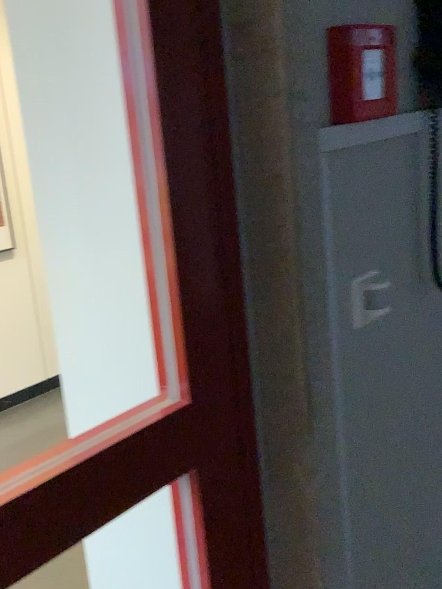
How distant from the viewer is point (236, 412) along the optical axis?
40.5 inches

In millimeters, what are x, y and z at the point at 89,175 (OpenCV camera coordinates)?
(-251, -228, 1403)

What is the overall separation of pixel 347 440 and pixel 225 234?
41 cm

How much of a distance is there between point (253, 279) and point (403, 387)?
47 centimetres

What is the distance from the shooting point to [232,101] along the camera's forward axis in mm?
962

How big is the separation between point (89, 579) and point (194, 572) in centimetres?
82

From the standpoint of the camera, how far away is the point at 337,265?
3.64 ft

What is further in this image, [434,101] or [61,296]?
[61,296]

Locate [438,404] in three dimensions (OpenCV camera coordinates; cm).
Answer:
(45, 23, 155)

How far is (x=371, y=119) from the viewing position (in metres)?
1.10

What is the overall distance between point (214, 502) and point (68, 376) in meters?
0.62

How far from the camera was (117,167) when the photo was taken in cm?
135

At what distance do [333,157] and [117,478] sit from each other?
1.78 feet

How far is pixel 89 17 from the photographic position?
4.09ft

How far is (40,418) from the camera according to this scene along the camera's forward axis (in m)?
3.83

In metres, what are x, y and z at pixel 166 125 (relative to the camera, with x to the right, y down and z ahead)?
(-0.07, -0.21, 0.90)

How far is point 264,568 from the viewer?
1115 mm

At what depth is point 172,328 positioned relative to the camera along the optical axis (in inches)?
37.7

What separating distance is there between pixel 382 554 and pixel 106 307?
27.4 inches
